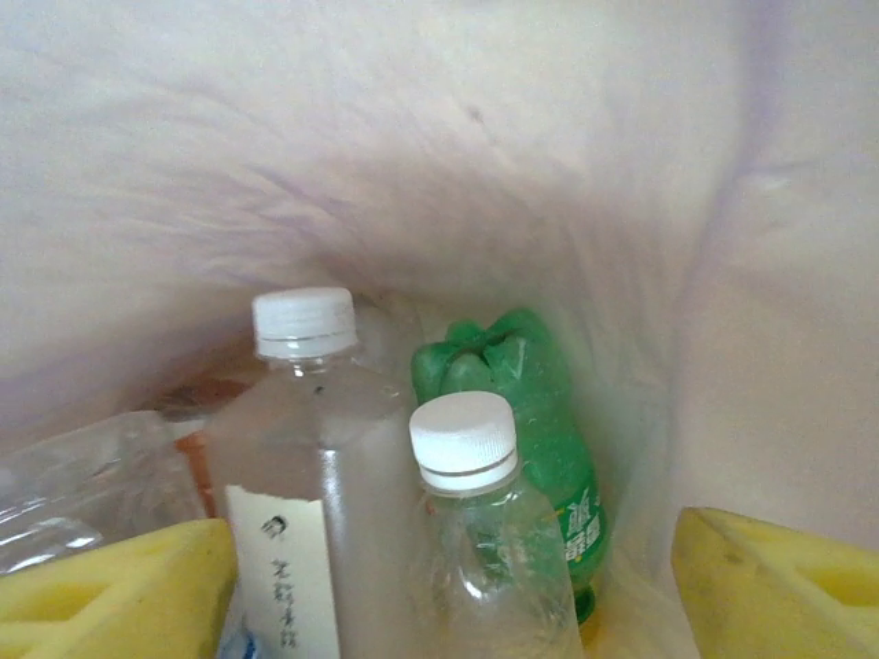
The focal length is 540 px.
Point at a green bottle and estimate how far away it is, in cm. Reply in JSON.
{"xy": [514, 360], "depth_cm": 20.1}
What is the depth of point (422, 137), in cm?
11.1
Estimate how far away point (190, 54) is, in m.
0.088
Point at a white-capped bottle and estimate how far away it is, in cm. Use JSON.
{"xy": [489, 580], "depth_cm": 17.4}
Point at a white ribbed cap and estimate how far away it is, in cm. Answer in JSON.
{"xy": [462, 431], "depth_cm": 15.5}
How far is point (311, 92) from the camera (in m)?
0.099
